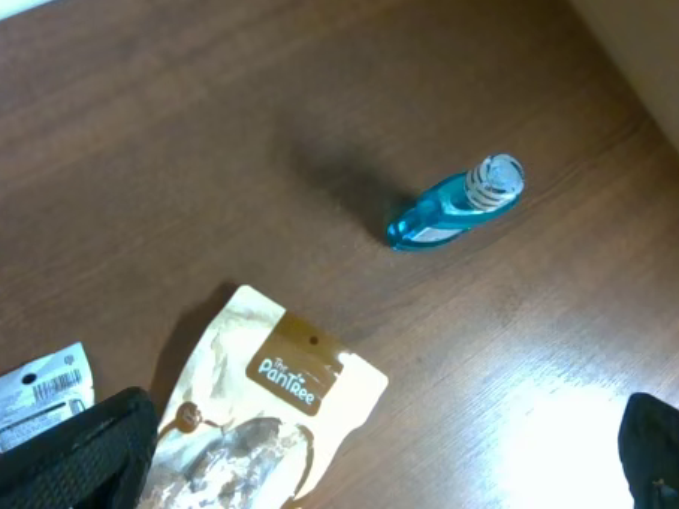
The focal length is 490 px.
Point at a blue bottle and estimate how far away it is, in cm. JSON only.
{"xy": [477, 193], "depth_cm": 32.8}
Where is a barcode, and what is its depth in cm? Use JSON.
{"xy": [69, 379], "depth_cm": 37.7}
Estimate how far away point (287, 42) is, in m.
0.493
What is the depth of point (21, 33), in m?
0.436
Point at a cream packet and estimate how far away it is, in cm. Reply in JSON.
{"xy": [275, 394], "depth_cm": 38.7}
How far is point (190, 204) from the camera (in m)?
0.437
